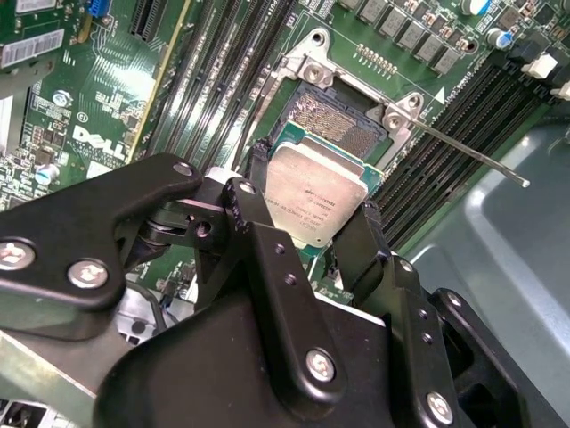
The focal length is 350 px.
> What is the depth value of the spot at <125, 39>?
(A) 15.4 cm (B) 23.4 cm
A
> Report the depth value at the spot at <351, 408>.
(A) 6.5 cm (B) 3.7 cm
A
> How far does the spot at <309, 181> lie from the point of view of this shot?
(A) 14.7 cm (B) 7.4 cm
A
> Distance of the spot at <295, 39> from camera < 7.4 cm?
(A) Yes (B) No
B
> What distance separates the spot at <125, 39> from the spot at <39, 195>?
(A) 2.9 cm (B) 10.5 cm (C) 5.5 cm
B
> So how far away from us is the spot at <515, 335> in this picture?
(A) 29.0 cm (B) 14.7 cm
B
